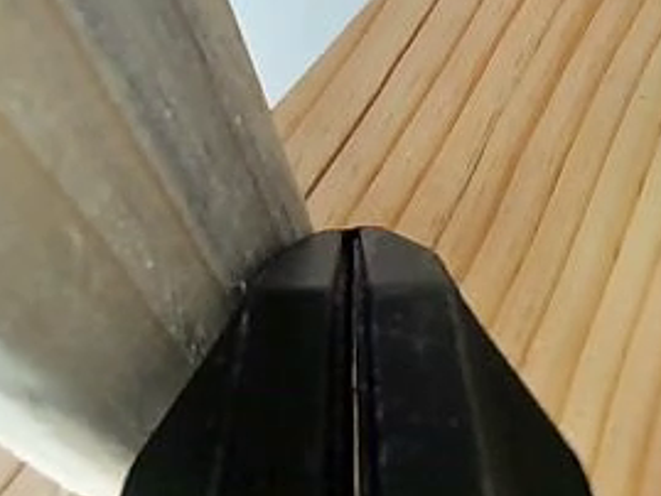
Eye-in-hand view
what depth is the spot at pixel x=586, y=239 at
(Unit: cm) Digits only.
13.4

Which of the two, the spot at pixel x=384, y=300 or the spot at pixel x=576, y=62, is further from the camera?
spot at pixel x=576, y=62

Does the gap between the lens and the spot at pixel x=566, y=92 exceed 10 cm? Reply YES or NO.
YES.

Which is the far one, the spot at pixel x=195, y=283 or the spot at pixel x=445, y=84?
spot at pixel x=445, y=84

